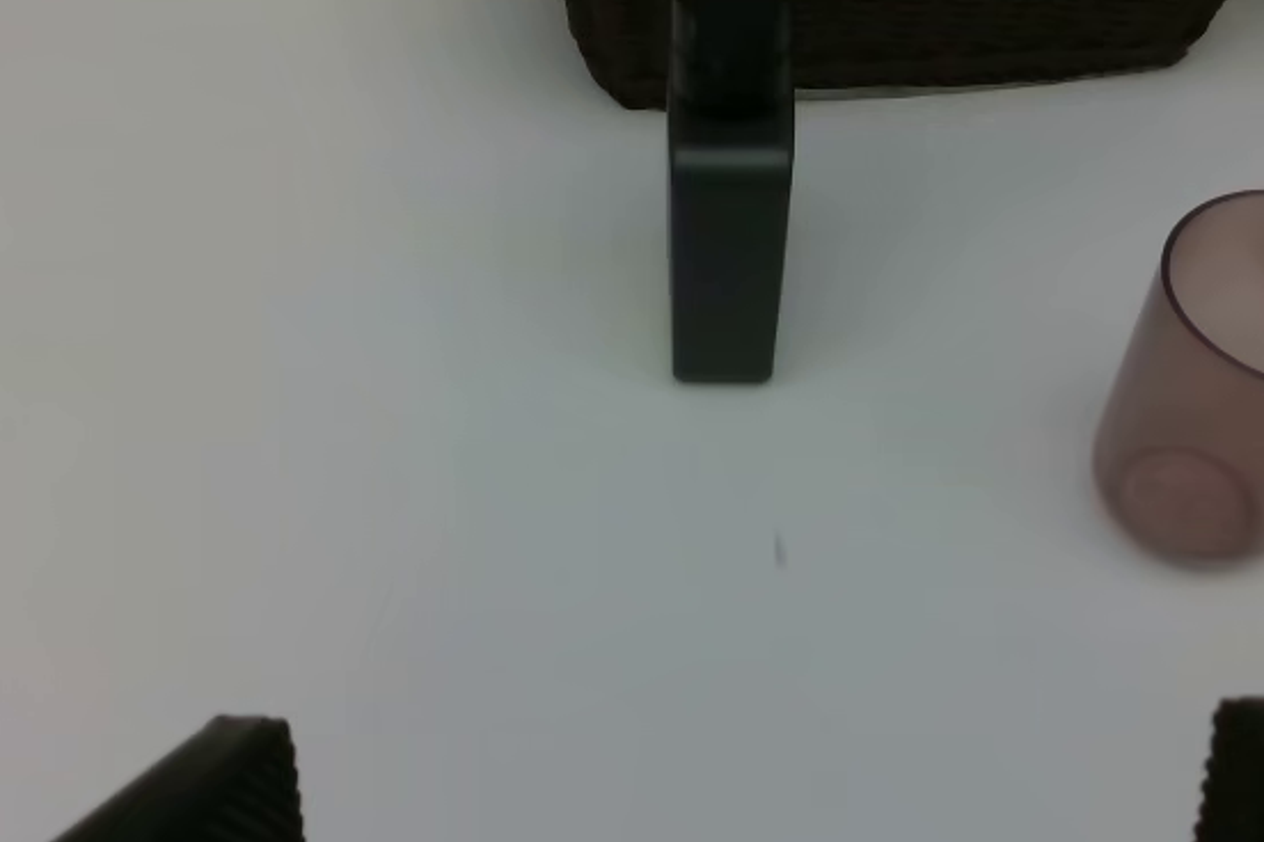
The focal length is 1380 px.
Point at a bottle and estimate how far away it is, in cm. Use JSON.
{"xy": [729, 223], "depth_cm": 38.1}
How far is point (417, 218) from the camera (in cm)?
48.9
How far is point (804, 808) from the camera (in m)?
0.37
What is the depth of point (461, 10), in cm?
55.5
